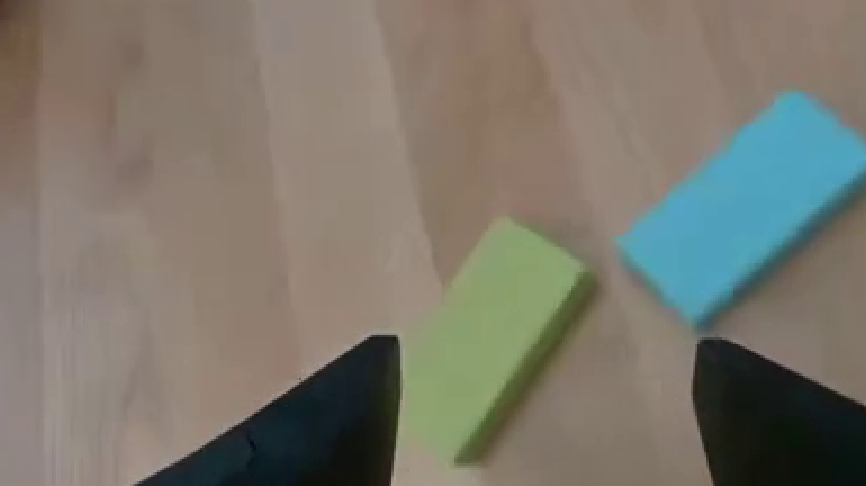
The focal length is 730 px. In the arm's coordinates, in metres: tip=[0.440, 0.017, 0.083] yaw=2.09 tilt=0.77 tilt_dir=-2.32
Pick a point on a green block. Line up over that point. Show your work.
Green block: at (493, 336)
Spot straight below the gripper: (622, 443)
Gap right in the image ≈ -0.029 m
Gap up in the image ≈ 0.026 m
Image right, in the arm's axes = (cos(yaw), sin(yaw)) = (cos(2.09), sin(2.09)) = (-0.496, 0.868)
Image up, in the arm's axes = (-sin(yaw), cos(yaw)) = (-0.868, -0.496)
Move = gap right × image right + gap up × image up = -0.029 × (-0.496, 0.868) + 0.026 × (-0.868, -0.496) = (-0.008, -0.038) m
New position = tip + move = (0.440, 0.017) + (-0.008, -0.038) = (0.432, -0.021) m
Length of the move = √((-0.008)² + (-0.038)²) = 0.039 m
Lined up before moving (within 0.02 m)? 0.039 ≥ 0.02, so no
